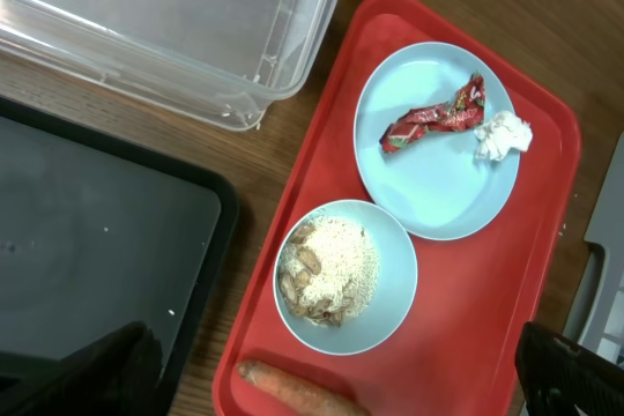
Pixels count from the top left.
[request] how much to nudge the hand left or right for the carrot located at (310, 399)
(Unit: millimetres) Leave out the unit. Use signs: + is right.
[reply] -22
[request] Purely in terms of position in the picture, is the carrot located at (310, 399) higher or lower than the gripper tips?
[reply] lower
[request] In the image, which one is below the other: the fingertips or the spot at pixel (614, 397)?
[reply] the spot at pixel (614, 397)
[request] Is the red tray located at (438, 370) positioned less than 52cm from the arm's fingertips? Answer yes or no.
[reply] yes
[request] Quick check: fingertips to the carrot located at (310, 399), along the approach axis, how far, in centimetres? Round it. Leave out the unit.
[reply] 13
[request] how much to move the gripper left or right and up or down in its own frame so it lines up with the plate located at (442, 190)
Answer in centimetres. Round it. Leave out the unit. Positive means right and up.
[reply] [10, -7]
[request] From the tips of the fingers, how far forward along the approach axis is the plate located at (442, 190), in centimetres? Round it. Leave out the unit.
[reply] 27
